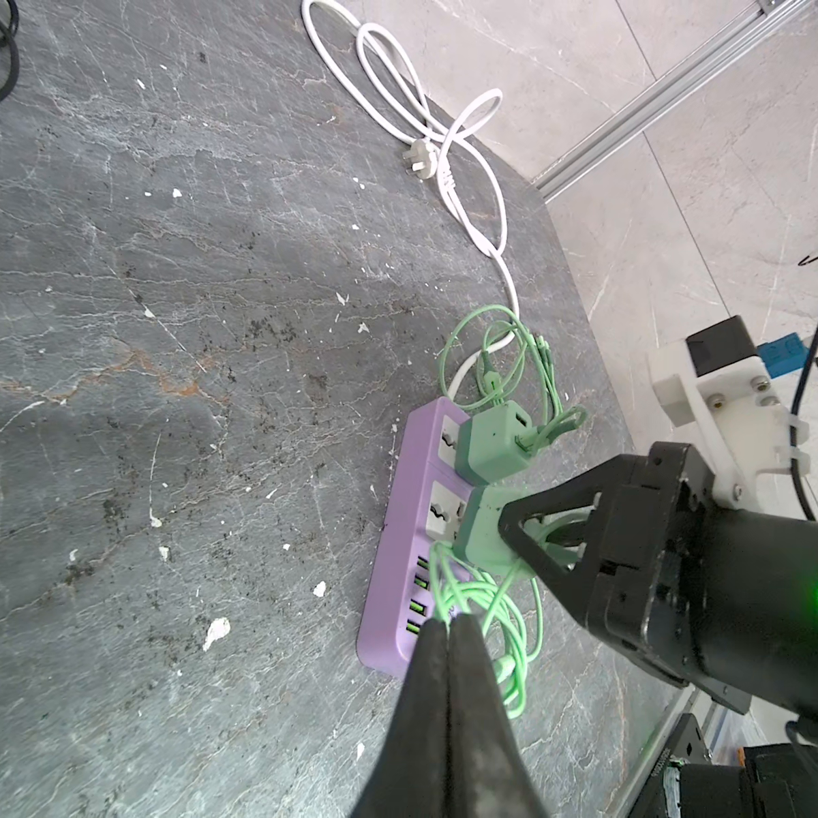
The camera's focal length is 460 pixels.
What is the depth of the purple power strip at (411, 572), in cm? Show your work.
True span: about 16.0 cm
Edges: (389, 673), (450, 401)
Apparent span = sqrt((450 - 389)^2 + (673 - 401)^2) = 279 px
Depth = focal length * true span / apparent span = 460 * 16.0 / 279 = 26.4 cm
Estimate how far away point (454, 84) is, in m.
0.62
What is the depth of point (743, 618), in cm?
14.3
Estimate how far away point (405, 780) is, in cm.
5.7
